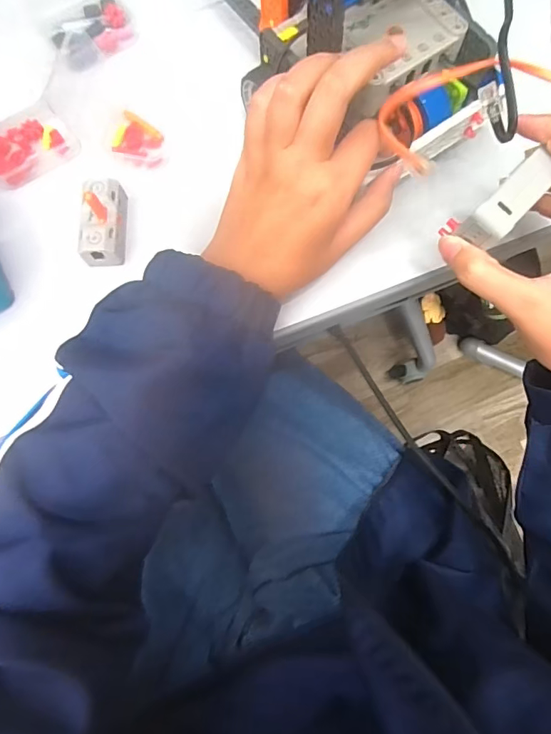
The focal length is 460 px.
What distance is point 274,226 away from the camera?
0.252m

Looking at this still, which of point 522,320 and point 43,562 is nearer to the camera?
point 43,562

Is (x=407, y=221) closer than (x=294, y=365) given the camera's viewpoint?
Yes

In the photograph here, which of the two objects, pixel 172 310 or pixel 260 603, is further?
pixel 260 603

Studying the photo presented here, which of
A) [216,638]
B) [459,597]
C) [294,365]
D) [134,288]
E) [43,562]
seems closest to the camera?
[43,562]

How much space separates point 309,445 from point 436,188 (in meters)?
0.233

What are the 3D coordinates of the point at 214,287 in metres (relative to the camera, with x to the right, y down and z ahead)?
(-0.034, -0.045, 0.259)

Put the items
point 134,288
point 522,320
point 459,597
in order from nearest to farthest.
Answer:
point 522,320 < point 134,288 < point 459,597

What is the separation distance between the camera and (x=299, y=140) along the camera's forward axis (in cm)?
22.9

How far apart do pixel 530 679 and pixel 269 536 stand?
0.220 m

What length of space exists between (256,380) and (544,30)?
369 mm

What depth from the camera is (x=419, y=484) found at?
1.340 feet

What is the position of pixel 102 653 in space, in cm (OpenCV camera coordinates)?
(-8.2, 13.5, 22.1)

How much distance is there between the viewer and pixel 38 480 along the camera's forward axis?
226mm

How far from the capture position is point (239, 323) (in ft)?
0.839

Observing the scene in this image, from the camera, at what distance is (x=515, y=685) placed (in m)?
0.215

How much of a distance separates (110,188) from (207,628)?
0.343 metres

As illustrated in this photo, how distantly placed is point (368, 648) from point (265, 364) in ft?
0.531

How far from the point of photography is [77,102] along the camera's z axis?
342 millimetres

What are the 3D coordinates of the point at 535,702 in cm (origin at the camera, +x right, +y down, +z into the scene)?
(11.7, 15.1, 20.6)

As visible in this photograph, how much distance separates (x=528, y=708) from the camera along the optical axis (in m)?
0.206

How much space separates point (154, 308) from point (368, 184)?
150 millimetres

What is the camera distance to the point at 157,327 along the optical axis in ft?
0.808
